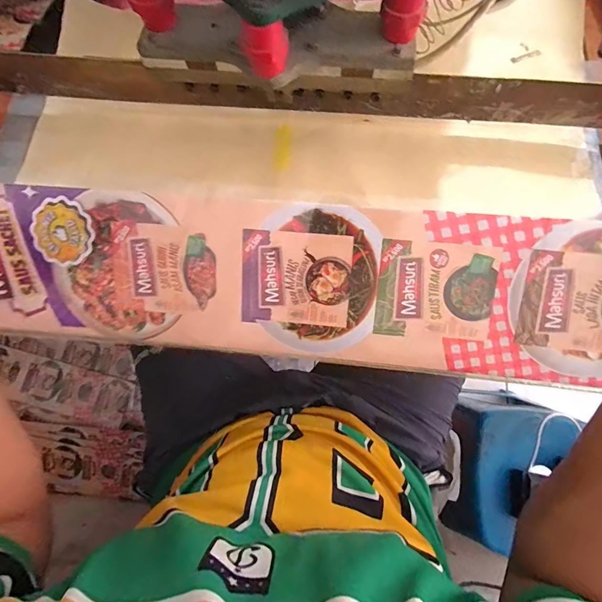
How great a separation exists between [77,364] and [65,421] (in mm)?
155

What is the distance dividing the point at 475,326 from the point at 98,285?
311 millimetres

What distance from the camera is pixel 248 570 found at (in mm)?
262

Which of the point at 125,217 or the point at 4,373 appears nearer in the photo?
the point at 125,217

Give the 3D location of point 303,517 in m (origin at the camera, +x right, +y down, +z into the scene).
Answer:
(0.003, 0.182, 0.318)

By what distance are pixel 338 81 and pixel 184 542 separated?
0.41 m

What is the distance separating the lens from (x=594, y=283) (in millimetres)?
252

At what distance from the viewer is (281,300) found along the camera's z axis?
29.6 centimetres

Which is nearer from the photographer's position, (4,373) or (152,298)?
(152,298)

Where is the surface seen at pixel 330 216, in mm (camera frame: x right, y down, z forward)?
(23, -65, 269)

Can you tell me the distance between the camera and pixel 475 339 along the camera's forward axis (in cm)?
27.9

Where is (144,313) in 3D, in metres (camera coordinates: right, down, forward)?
(-0.134, 0.009, 0.315)

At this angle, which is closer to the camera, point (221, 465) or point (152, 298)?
point (152, 298)

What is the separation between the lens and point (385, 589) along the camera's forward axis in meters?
0.24

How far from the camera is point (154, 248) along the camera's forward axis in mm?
296

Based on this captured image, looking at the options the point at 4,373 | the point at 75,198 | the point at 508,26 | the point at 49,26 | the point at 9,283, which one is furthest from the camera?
the point at 4,373

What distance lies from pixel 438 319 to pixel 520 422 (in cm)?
56.5

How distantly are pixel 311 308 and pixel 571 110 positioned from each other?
367mm

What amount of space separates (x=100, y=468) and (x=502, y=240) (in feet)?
3.79

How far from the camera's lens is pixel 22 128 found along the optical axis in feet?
1.57

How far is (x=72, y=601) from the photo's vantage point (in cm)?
23.1

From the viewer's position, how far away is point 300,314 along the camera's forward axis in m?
0.30

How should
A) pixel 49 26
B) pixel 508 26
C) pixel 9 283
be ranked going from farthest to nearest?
pixel 49 26, pixel 508 26, pixel 9 283
